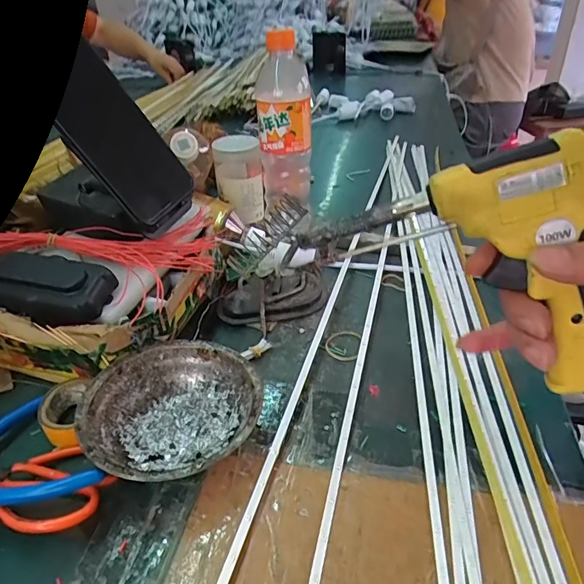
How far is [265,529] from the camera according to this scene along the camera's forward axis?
29.2 cm

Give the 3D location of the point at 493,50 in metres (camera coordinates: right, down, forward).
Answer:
(0.685, -0.821, 1.583)

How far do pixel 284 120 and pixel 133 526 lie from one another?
41.0 cm

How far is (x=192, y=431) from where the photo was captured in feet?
1.13

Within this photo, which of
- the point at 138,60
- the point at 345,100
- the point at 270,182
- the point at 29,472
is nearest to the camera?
the point at 29,472

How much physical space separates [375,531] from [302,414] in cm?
10.6

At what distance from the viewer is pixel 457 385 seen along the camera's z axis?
14.71 inches

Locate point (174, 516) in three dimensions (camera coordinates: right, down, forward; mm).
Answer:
(-78, 148, 307)

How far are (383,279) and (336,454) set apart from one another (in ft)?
0.76

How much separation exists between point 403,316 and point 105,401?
0.954 feet

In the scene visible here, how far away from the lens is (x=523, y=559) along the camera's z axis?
262mm

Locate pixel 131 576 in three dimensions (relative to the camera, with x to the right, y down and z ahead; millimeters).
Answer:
(-96, 170, 278)

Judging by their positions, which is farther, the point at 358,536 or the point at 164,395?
the point at 164,395

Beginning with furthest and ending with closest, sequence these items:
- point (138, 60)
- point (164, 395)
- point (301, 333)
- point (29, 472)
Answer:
point (138, 60) > point (301, 333) > point (164, 395) > point (29, 472)

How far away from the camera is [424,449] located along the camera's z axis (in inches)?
13.26

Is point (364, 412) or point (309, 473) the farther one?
point (364, 412)

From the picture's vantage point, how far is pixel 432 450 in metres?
0.34

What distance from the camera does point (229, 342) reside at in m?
0.46

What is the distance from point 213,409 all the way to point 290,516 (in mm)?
107

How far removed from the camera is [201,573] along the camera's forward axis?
0.890 feet

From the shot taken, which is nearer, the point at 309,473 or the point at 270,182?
the point at 309,473

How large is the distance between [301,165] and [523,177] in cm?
34.3

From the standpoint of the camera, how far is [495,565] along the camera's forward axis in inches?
10.63
